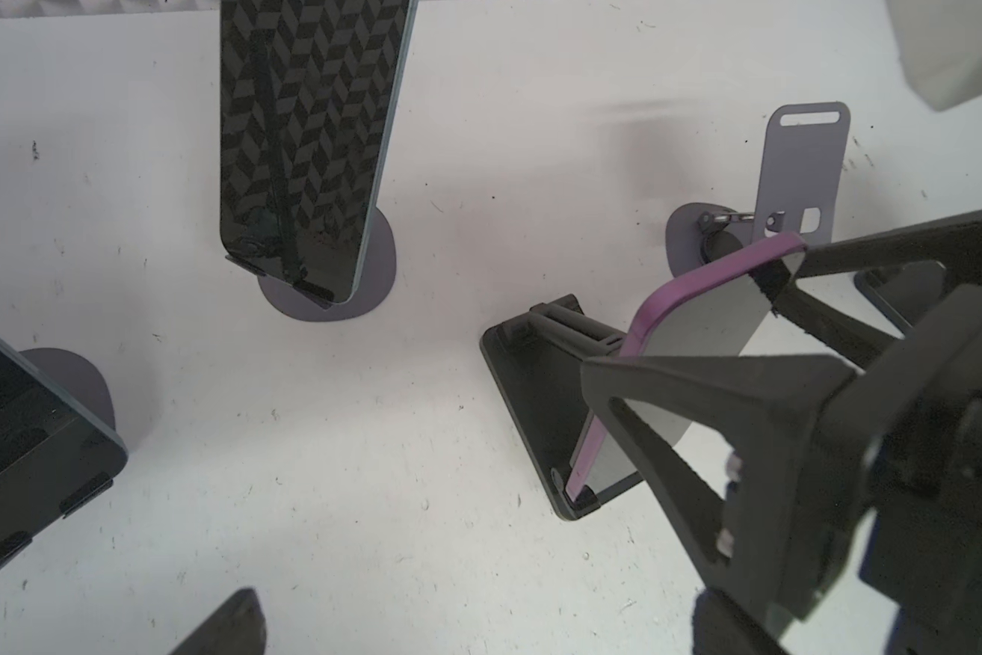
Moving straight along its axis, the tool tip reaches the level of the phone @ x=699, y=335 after 9.5 centimeters.
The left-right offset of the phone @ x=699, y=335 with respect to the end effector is 8.2 centimeters to the right.
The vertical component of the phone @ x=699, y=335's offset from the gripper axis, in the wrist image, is 0.6 centimeters up.
